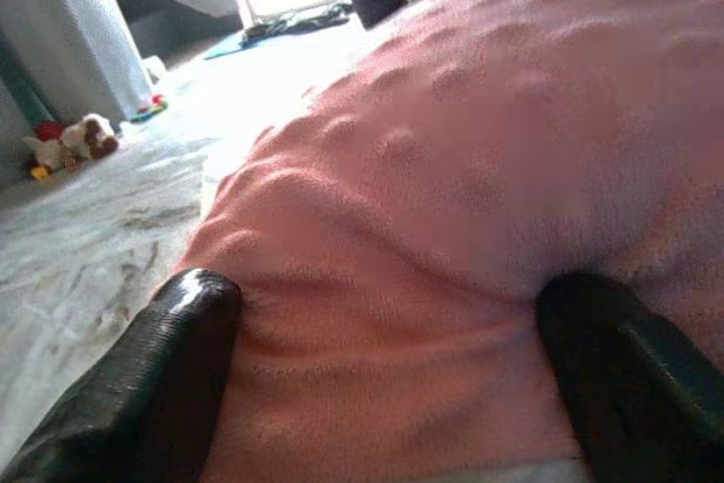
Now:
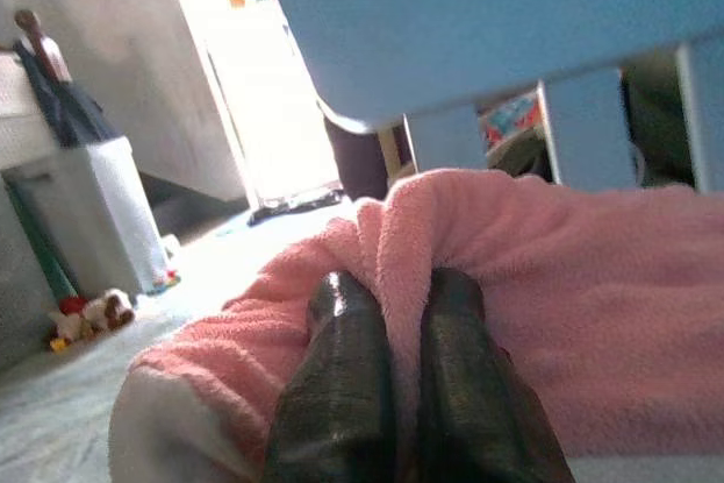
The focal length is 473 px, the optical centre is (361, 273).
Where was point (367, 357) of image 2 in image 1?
on the gripper
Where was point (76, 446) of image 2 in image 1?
[64, 273]
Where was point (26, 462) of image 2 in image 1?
[16, 287]
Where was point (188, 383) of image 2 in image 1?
out of view
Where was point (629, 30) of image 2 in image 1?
out of view
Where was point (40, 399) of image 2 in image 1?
[25, 227]
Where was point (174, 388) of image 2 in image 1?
out of view
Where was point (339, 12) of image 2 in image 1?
out of view
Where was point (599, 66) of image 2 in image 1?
out of view
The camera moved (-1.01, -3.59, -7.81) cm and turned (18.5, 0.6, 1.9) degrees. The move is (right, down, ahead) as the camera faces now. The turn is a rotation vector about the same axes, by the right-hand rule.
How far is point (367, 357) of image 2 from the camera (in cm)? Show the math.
Same point in image 1: it moves with the camera, so can't triangulate
Depth ≈ 6.6 cm
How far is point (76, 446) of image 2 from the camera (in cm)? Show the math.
Same point in image 1: (64, 273)
Lens distortion: small
Corrected for the turn = (64, 273) rotated by (-18.5, -0.6, -1.9) degrees = (42, 443)
Disparity in x = 42 − 76 = -34 px
Pixels from centre = 42 − 361 = -319 px
Depth = (focal length × move right − pixels from centre × move ahead) ÷ disparity = (473 × (-1.01) − (-319) × (-7.81)) ÷ (-34) = (-477.73 − 2491.39) ÷ (-34) = -2969.12 ÷ (-34) = 87.3 cm
